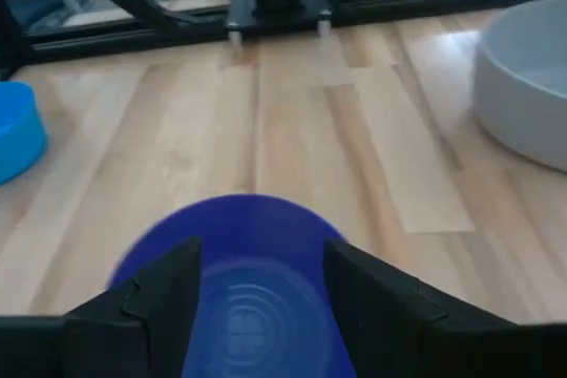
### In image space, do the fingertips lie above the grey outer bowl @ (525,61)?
no

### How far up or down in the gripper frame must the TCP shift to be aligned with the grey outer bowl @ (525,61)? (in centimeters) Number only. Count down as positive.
-5.8

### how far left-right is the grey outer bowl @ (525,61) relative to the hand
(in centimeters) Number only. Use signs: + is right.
22.6

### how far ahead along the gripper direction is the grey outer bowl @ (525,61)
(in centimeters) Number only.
20.2

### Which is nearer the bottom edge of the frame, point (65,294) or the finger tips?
point (65,294)

